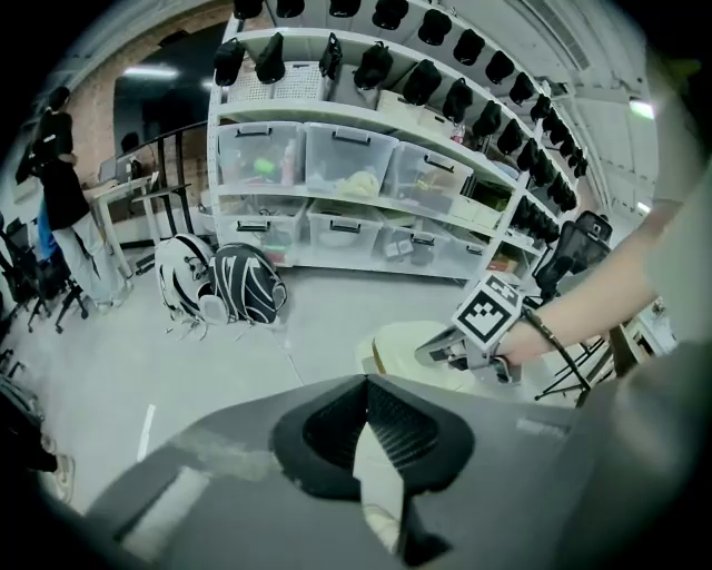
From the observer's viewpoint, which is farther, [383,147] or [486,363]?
[383,147]

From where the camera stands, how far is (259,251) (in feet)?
2.361

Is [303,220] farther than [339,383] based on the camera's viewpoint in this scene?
Yes

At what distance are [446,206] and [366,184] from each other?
47.7cm

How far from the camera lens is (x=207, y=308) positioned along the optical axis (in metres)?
0.667

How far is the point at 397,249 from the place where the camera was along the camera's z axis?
1.065m

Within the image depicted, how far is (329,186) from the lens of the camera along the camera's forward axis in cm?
75.2

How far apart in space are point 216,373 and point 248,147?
1.027 metres

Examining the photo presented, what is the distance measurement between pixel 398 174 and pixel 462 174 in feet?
1.144

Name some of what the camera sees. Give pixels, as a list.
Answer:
- shelves (323, 114)

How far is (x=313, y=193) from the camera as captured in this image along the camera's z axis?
766 mm

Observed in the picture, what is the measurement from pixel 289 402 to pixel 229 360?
0.809m

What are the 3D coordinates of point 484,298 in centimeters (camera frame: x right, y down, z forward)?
(16.7, 1.4, 19.2)

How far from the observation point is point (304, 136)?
575 millimetres

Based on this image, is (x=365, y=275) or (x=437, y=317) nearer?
(x=437, y=317)

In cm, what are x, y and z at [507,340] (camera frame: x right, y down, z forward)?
(20.1, 6.9, 17.7)

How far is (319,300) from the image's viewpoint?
3.326 ft

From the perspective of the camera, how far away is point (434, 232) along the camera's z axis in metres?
1.095
